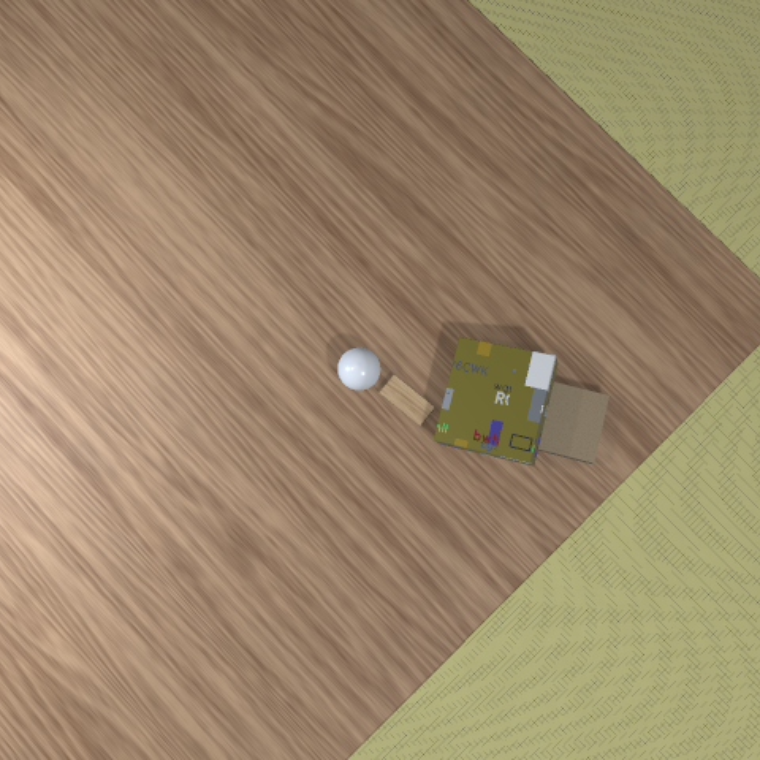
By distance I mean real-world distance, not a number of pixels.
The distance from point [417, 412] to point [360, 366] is 0.078 metres.
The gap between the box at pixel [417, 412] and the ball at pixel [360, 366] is 0.011 metres.
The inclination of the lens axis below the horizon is 82°.
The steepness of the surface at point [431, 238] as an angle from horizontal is 0°.
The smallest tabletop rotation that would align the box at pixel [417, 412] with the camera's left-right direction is 39°.
